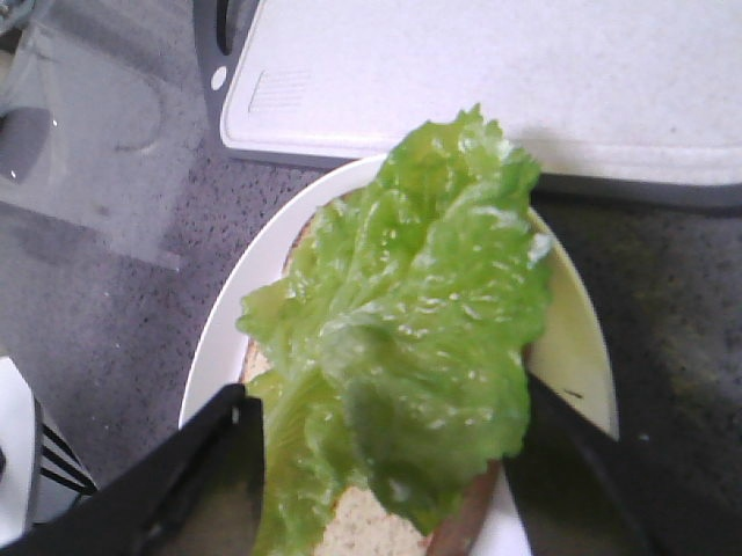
I need the offset from my fingertips to the lettuce along my own left/right, up/down and forward/back axes.
Answer: 0.3 inches to the right, 0.7 inches up, 0.6 inches forward.
Say the move that gets the fingers lined up with the slice.
Answer: 0.2 inches to the left, 2.2 inches down.
The slice — depth?
Answer: 6.4 inches.
